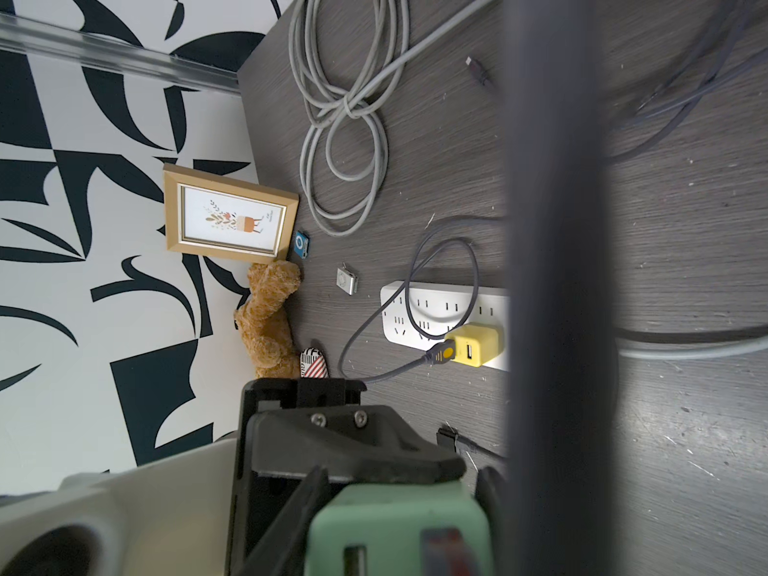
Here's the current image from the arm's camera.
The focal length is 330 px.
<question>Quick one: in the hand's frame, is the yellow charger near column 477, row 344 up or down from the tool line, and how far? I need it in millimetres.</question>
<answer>78 mm down</answer>
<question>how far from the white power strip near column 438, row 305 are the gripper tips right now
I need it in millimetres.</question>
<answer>283 mm</answer>
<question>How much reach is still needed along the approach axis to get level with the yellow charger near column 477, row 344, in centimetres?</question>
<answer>17.9 cm</answer>
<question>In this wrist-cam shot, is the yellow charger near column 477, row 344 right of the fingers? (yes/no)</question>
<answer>yes</answer>
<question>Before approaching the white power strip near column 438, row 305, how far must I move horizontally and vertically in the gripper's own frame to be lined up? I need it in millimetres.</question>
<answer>32 mm right and 89 mm down</answer>
